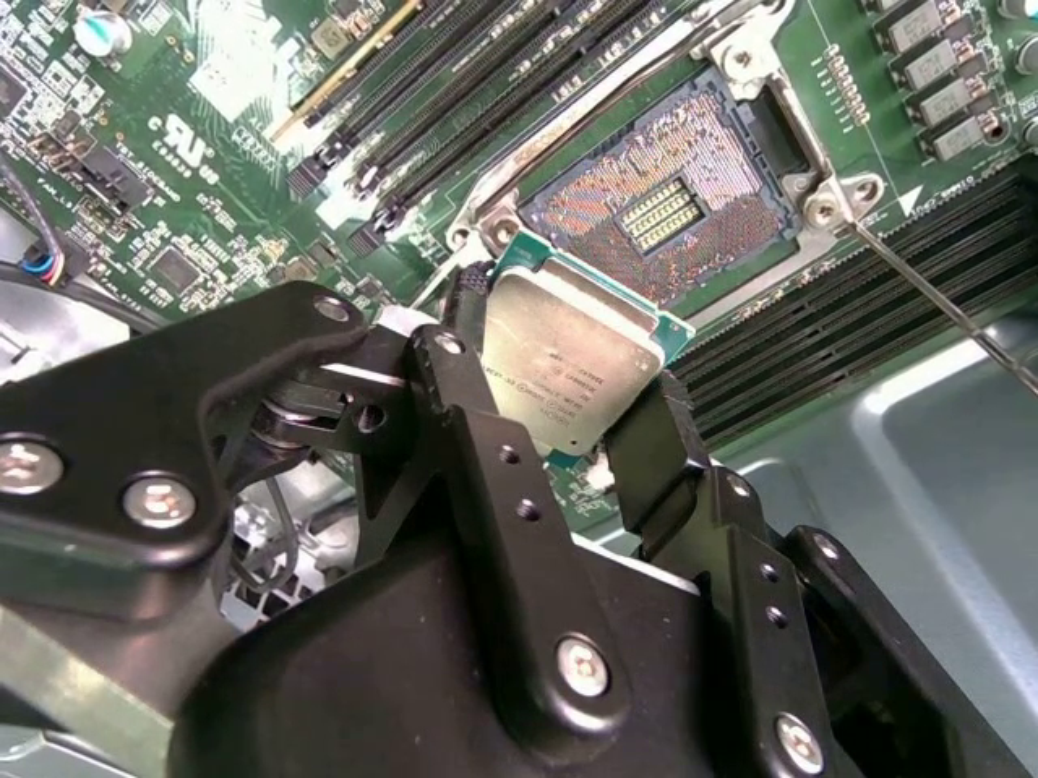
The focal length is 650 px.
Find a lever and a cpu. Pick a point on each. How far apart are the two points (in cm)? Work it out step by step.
Lever: at (941, 302), depth ≈ 14.2 cm
Cpu: at (566, 365), depth ≈ 14.8 cm
Offset across the image ≈ 8.4 cm
Depth offset = 14.8 - 14.2 = 0.6 cm
Distance = √(offset across the image² + depth offset²) = √(8.4² + 0.6²) = 8.4 cm
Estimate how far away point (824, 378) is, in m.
0.204
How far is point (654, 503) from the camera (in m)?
0.132
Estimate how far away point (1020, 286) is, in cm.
18.2
